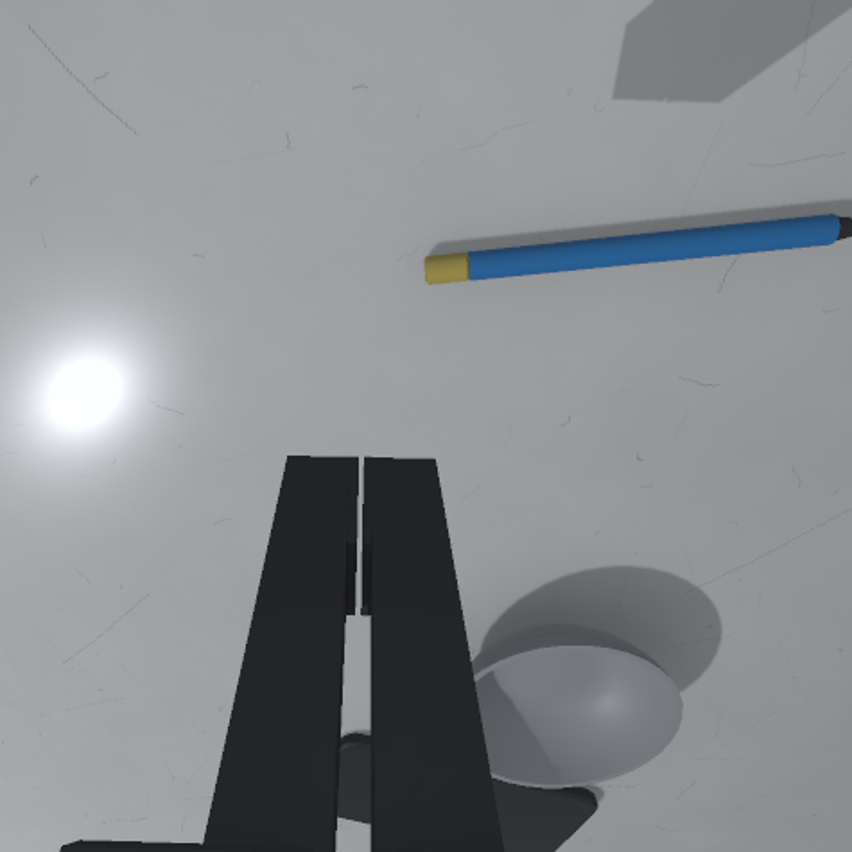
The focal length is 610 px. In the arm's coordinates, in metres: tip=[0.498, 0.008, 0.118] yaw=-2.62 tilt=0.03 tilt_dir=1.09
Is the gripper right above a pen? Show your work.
Pen: at (646, 248)
Where the gripper would land: (373, 302)
Error right in the picture ≈ 0.087 m
Error up in the picture ≈ 0.024 m
Picture right, in the arm's axes = (cos(yaw), sin(yaw)) = (cos(-2.62), sin(-2.62)) = (-0.867, -0.498)
Picture up, in the arm's axes = (-sin(yaw), cos(yaw)) = (0.498, -0.867)
Move = error right × picture right + error up × picture up = 0.087 × (-0.867, -0.498) + 0.024 × (0.498, -0.867) = (-0.063, -0.064) m
Goal = tip + move = (0.498, 0.008) + (-0.063, -0.064) = (0.435, -0.056) m
Distance to move = √((-0.063)² + (-0.064)²) = 0.090 m
Lined up (within 0.02 m)? 0.090 ≥ 0.02, so no
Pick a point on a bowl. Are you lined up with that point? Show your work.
Bowl: at (571, 705)
Where the gripper would land: (373, 302)
Error right in the picture ≈ 0.109 m
Error up in the picture ≈ -0.211 m
Picture right, in the arm's axes = (cos(yaw), sin(yaw)) = (cos(-2.62), sin(-2.62)) = (-0.867, -0.498)
Picture up, in the arm's axes = (-sin(yaw), cos(yaw)) = (0.498, -0.867)
Move = error right × picture right + error up × picture up = 0.109 × (-0.867, -0.498) + (-0.211) × (0.498, -0.867) = (-0.200, 0.129) m
Goal = tip + move = (0.498, 0.008) + (-0.200, 0.129) = (0.298, 0.137) m
Distance to move = √((-0.200)² + 0.129²) = 0.238 m
Lined up (within 0.02 m)? 0.238 ≥ 0.02, so no
